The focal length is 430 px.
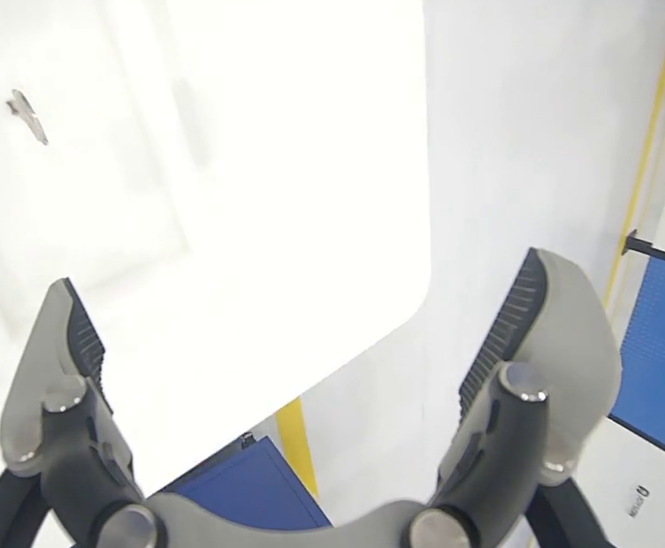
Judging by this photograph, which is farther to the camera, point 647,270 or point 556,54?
point 647,270

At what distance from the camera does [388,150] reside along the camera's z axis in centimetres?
42.6

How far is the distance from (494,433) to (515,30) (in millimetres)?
1742

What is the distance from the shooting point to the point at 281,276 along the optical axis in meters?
0.40

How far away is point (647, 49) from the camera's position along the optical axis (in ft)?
6.92

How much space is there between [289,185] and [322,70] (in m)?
0.10

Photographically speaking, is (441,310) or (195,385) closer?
(195,385)

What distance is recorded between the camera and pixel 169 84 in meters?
0.27

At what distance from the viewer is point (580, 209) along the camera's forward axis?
2.33 m

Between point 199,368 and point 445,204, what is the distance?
4.558ft

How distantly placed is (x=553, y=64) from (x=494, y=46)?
39.1 centimetres

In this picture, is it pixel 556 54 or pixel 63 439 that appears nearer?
pixel 63 439

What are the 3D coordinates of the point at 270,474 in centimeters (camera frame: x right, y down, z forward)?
(-16.7, 57.1, 121.4)

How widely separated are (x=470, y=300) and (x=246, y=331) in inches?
69.55

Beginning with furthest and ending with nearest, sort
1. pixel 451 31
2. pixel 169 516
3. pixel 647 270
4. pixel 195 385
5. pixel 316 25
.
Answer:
pixel 647 270, pixel 451 31, pixel 195 385, pixel 316 25, pixel 169 516

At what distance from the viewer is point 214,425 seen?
0.42 meters

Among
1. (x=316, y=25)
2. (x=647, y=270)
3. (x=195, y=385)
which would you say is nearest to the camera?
(x=316, y=25)

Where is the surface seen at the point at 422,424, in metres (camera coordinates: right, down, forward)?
(0.460, 0.758, 2.245)

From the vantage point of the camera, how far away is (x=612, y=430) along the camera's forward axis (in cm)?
313.7

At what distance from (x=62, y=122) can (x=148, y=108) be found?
0.179ft

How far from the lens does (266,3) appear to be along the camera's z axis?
290mm

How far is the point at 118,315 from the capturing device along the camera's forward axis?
30.7 centimetres

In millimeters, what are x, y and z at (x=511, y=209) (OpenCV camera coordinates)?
(767, -276, 1917)
